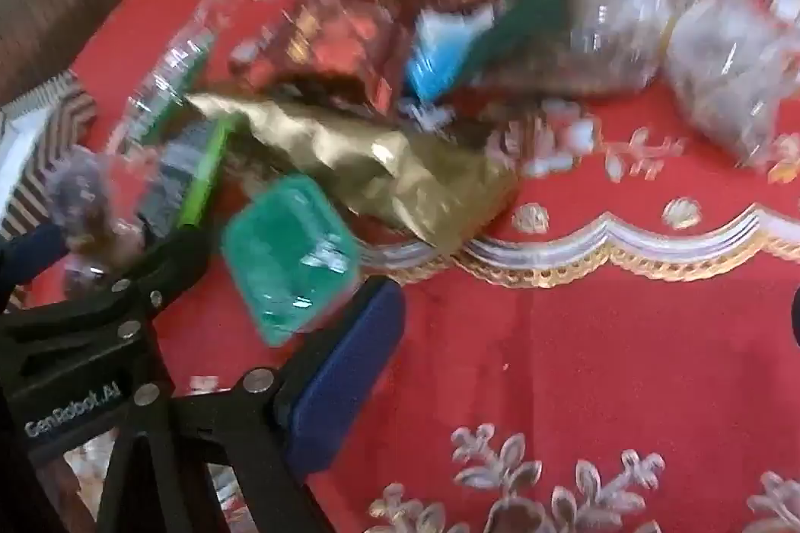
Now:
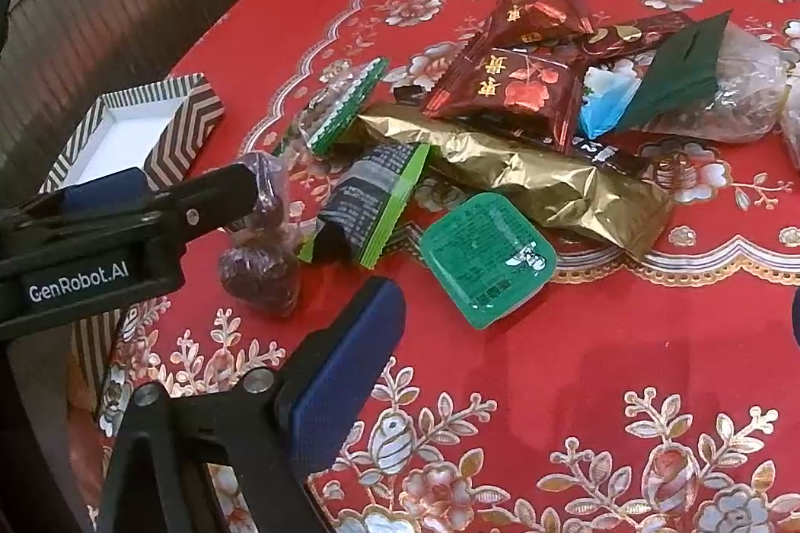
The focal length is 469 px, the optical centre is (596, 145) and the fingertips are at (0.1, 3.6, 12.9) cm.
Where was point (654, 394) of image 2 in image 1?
[490, 434]
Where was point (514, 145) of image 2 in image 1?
[326, 115]
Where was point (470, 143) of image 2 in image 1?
[276, 116]
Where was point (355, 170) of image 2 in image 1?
[165, 156]
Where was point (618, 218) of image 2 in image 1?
[425, 201]
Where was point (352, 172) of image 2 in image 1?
[163, 158]
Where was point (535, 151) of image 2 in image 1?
[350, 121]
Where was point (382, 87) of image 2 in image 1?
[218, 64]
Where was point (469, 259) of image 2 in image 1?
[266, 258]
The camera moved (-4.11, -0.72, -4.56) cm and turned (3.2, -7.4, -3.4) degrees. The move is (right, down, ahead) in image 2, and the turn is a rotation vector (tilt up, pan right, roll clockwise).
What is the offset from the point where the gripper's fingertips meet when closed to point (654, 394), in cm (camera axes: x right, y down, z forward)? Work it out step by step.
Match in image 1: (490, 434)
Lens distortion: too large to triangulate
Depth ~ 15.3 cm
Right of the camera ~ 2.1 cm
Down from the camera ~ 9.1 cm
From the fingertips = (right, down, depth) - fingertips = (2.1, 9.1, 15.3) - (0.1, 3.6, 12.9) = (2.0, 5.5, 2.4) cm
Is that point where the fingertips would close? no
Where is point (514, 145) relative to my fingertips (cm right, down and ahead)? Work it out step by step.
Match in image 1: (326, 115)
Lens distortion: too large to triangulate
Depth ~ 20.2 cm
Right of the camera = (x - centre x) * depth / focal length = (514 - 596) * 20.2 / 469 = -3.5 cm
Down from the camera = (y - centre y) * depth / focal length = (145 - 145) * 20.2 / 469 = 0.0 cm
From the fingertips = (right, down, depth) - fingertips = (-3.5, 0.0, 20.2) - (0.1, 3.6, 12.9) = (-3.6, -3.6, 7.3) cm
Is that point where the fingertips would close? no
